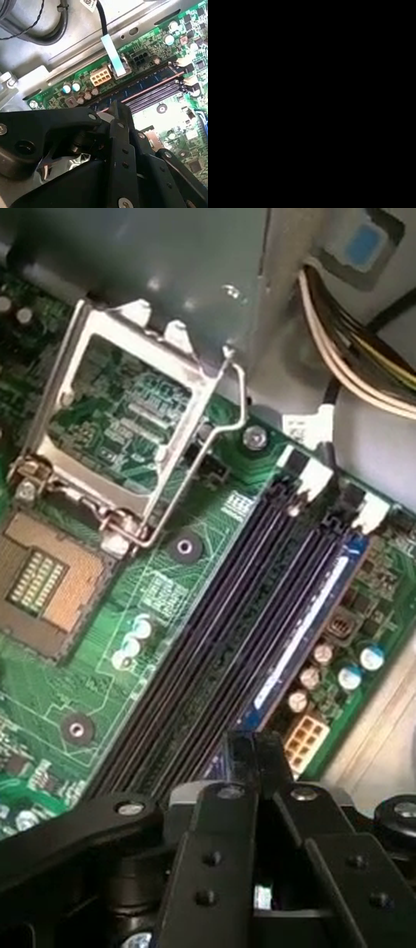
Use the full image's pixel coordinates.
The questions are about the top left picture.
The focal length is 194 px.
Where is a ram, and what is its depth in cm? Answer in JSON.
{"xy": [144, 86], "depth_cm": 16.8}
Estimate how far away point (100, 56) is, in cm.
19.2
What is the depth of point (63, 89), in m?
0.190
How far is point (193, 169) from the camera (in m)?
0.261
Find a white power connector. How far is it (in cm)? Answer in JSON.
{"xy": [101, 77], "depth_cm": 18.1}
